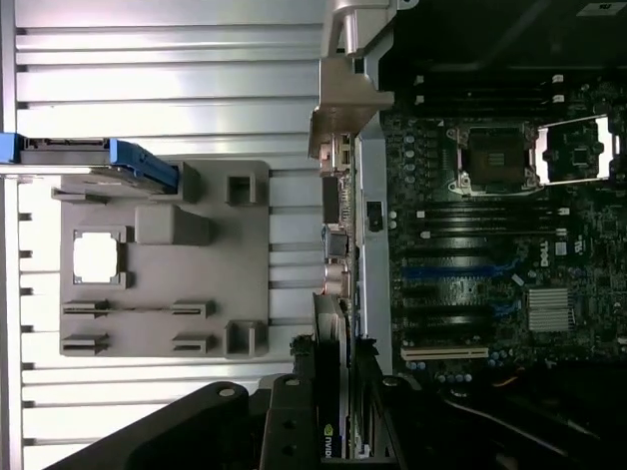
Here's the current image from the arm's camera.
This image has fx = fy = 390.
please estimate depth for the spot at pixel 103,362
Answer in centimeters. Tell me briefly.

It's about 42 centimetres away.

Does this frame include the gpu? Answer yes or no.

Yes.

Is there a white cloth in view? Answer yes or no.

No.

